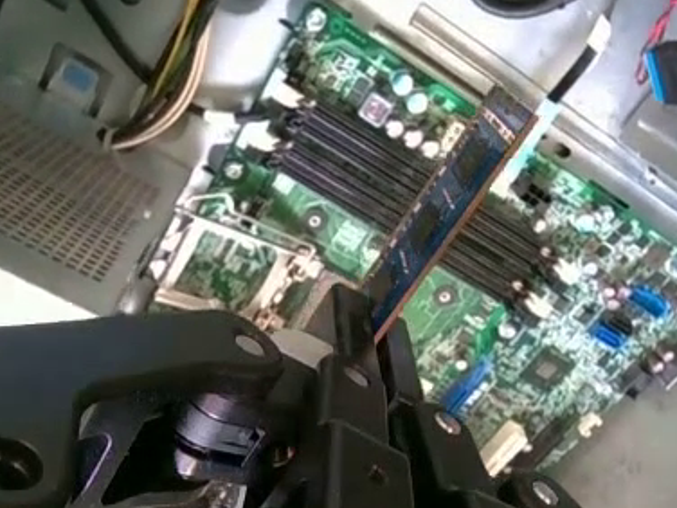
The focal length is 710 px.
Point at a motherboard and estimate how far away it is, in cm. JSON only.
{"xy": [582, 217], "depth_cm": 32.6}
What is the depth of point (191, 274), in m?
0.346
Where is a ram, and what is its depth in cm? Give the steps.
Pixel: (456, 182)
Edges: (374, 302), (518, 101)
Size in pixels = √((518 - 374)² + (302 - 101)²) = 247 px
Actual size ≈ 5.0 cm
Depth = focal length × actual size / size in pixels = 710 × 5.0 / 247 = 14.4 cm
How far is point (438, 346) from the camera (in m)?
0.369
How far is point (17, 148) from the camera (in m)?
0.256
